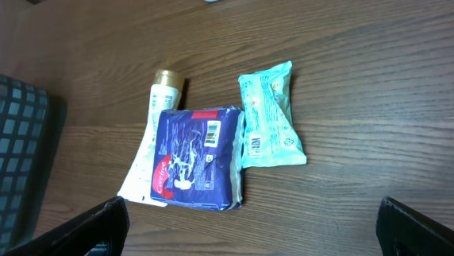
Tell me if the mint-green packet at 273,148 is further right than the fingers. Return JSON.
=> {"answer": true}
Checking alignment with the small barcode at 213,124: does the arm go left or right? Return JSON.
=> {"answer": "left"}
How deep is the small barcode at 213,124 relative to the fingertips, in the gripper's pointing direction (millimetres)? Return JSON.
=> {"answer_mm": 217}
What's the distance between the gripper's fingertips and the white squeeze tube at 167,86 (millimetres)? Return JSON.
=> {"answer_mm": 337}
Does the end effector need a leftward or rightward shift to align with the purple pack at 198,166? Return JSON.
=> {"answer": "left"}
